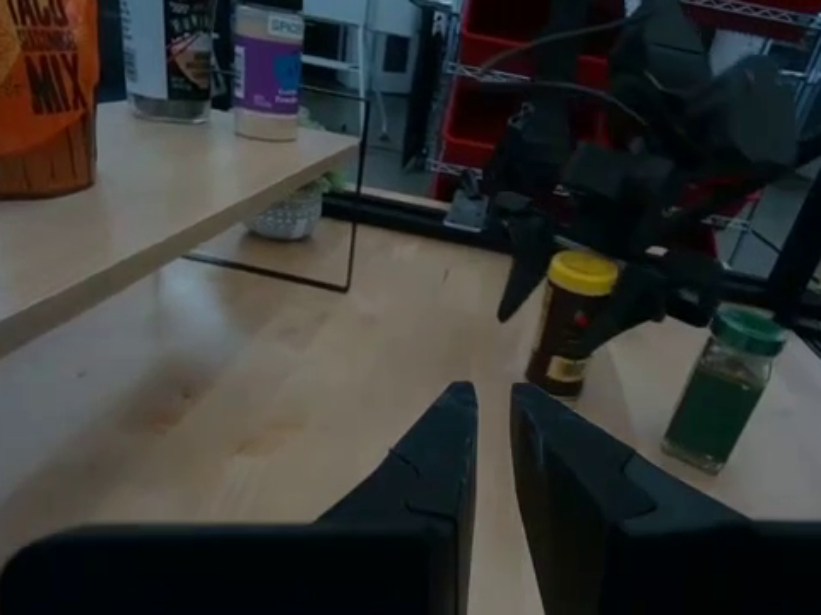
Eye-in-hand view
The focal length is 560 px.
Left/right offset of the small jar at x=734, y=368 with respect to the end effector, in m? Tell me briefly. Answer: Something like 0.175 m to the right.
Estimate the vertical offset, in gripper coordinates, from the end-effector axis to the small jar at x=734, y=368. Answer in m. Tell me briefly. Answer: The gripper should go 0.098 m down.
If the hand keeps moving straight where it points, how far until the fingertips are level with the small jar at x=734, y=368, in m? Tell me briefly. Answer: Approximately 0.223 m.
